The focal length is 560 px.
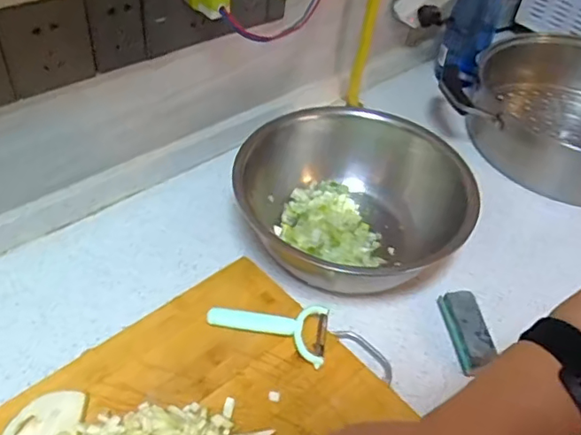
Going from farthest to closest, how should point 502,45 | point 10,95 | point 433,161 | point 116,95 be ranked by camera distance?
point 502,45 → point 433,161 → point 116,95 → point 10,95

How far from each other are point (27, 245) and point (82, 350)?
0.173 meters

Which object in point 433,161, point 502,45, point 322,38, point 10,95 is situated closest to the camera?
point 10,95

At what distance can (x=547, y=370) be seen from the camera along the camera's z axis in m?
0.320

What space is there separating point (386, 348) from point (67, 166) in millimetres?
422

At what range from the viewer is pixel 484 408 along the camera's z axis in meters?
0.314

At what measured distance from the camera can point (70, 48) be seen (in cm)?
55.9

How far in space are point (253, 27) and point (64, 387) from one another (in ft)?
1.605

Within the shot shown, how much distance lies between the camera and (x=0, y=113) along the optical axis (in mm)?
557

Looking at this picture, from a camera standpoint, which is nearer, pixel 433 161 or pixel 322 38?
pixel 433 161

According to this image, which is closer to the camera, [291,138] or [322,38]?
[291,138]

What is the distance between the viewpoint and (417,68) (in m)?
1.006

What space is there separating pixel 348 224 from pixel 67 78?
355 mm

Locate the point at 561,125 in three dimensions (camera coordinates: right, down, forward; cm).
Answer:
(44.0, -14.9, 93.1)

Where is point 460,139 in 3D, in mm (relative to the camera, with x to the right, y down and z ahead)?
(262, -122, 880)

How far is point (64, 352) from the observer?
562mm

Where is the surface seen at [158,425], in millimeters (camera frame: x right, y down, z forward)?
(-109, 172, 458)

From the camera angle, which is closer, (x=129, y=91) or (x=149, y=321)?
(x=149, y=321)

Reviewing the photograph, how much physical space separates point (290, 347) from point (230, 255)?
150mm

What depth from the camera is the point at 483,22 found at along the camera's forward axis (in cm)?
98.3

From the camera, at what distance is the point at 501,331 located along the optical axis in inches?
24.55

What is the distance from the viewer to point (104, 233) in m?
0.687
